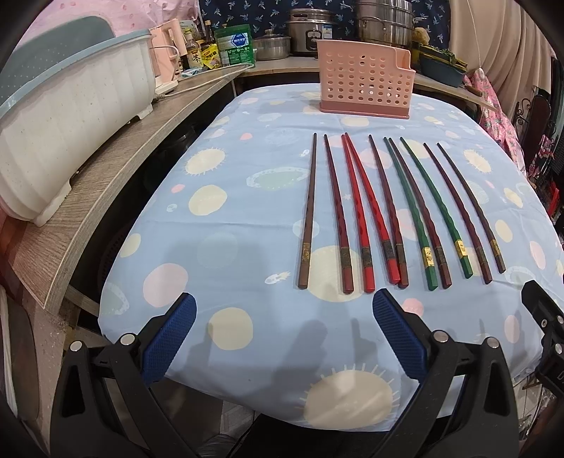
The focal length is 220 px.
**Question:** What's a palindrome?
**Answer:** It's a word or phrase that reads the same forwards and backwards, like "level".

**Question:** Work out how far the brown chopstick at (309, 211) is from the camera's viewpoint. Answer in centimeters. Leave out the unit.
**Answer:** 20.9

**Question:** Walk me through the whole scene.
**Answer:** A table with a light blue, spotted cover has a row of thin sticks in dark brown, red and green laid out on it, with a pink perforated basket at the back. Wooden counters run along the left and back, holding a whitish tub, metal pots and some packets. Black gripper parts with blue pads show at the bottom of the frame.

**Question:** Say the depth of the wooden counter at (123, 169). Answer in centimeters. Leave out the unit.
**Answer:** 19.8

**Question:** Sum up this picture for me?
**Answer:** A robot gripper faces a row of colored chopstick-like sticks on a covered table in a kitchen-like area.

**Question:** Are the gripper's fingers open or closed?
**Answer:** Open

